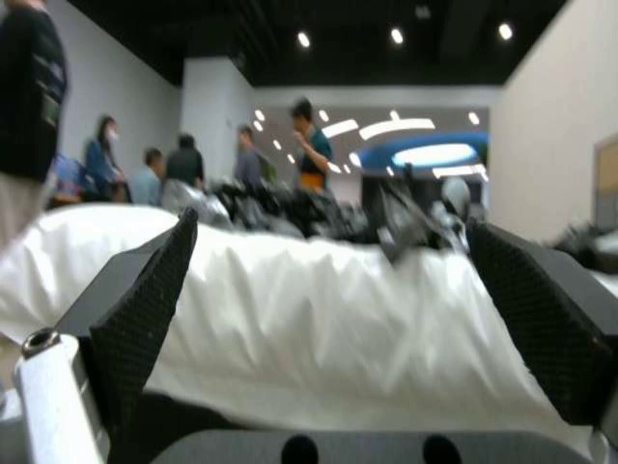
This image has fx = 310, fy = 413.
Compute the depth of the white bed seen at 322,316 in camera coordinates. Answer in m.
The camera is 0.397 metres from the white bed seen at 322,316.
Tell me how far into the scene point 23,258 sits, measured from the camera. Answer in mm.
456 millimetres, roughly.
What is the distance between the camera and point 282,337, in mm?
Its depth is about 395 millimetres.
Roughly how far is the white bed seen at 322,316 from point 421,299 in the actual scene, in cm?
Roughly 12.9 centimetres in a straight line.
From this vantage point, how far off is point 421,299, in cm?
Its depth is about 40.4 centimetres.
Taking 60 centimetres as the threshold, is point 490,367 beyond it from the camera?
No
